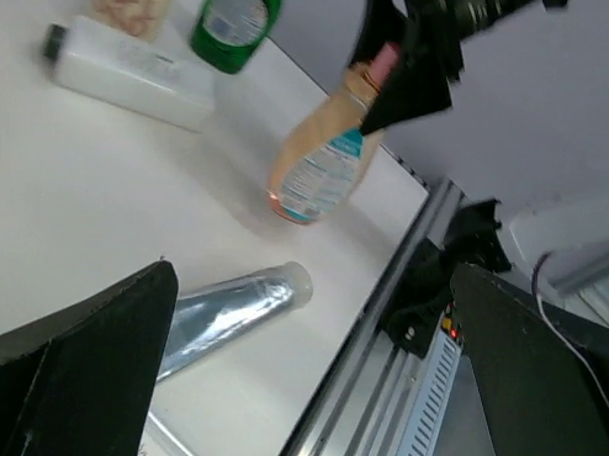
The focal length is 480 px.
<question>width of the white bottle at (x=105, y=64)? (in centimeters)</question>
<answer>7.6 centimeters</answer>
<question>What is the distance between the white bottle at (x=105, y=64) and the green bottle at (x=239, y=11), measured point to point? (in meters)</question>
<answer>0.202 meters</answer>
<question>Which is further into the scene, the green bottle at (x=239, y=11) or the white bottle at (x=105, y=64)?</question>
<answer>the green bottle</answer>
